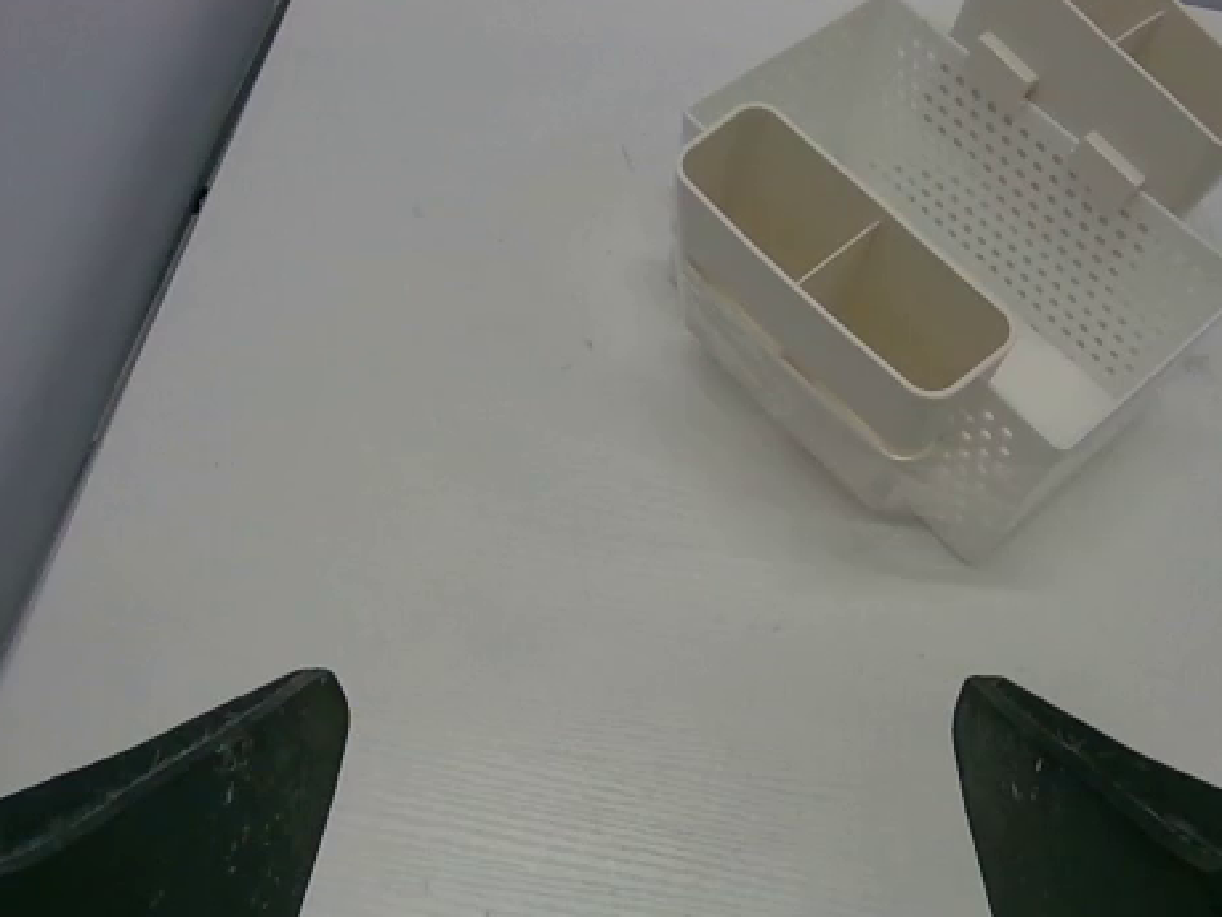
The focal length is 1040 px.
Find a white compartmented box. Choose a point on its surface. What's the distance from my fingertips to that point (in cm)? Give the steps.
Where the fingertips would meet: pixel (649, 693), depth ≈ 14.9 cm
White compartmented box: pixel (939, 267), depth ≈ 33.2 cm
Ahead = object depth - fingertip depth = 33.2 - 14.9 = 18.3 cm
Right of the fingertips ≈ 8.6 cm
Down from the fingertips ≈ -11.5 cm
Distance = sqrt(ahead^2 + right^2 + down^2) = sqrt(18.3^2 + 8.6^2 + (-11.5)^2) = 23.3 cm
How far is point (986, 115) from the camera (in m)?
0.43
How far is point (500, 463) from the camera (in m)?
0.45
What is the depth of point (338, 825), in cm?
38.3
